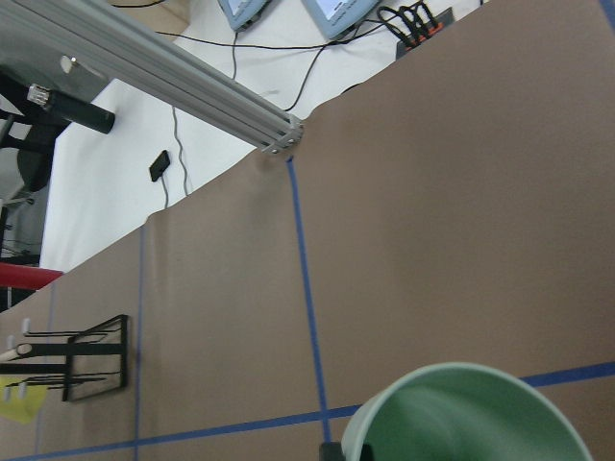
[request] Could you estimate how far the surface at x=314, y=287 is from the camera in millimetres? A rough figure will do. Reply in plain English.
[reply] Somewhere near 583 millimeters.
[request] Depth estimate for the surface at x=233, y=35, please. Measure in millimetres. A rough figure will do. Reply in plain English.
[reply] About 1056 millimeters.
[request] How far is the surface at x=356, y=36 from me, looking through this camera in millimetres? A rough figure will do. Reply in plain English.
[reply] Looks like 770 millimeters.
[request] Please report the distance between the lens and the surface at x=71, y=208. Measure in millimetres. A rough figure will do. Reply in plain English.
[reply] Estimated at 1515 millimeters.
